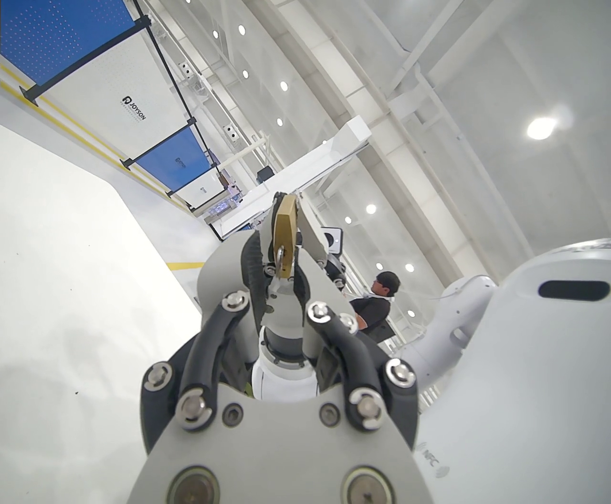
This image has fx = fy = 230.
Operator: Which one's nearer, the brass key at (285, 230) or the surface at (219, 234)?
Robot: the brass key at (285, 230)
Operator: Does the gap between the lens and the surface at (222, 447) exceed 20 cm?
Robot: no
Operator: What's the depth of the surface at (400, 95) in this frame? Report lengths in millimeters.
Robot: approx. 5806 mm
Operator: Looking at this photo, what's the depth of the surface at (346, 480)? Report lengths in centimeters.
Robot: approx. 5.6 cm
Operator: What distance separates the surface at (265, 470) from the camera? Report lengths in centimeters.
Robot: approx. 5.9 cm
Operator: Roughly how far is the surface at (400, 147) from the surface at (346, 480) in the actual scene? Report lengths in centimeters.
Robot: approx. 744.8 cm
